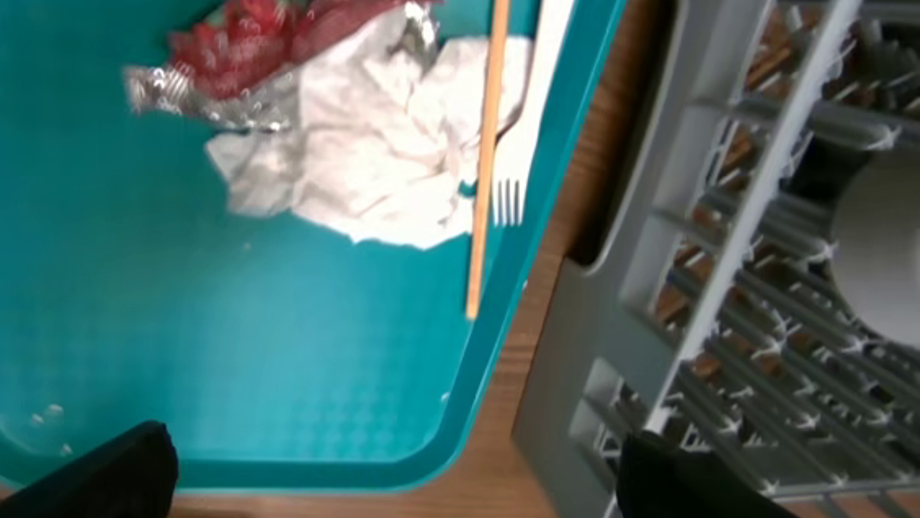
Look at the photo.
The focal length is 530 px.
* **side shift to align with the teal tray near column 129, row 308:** 14 cm left
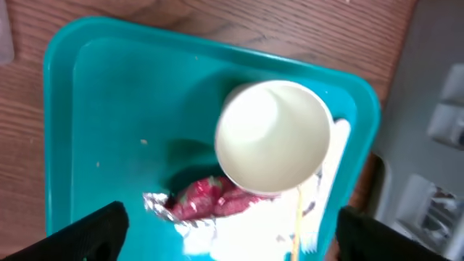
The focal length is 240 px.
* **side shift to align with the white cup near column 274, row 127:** 4 cm right
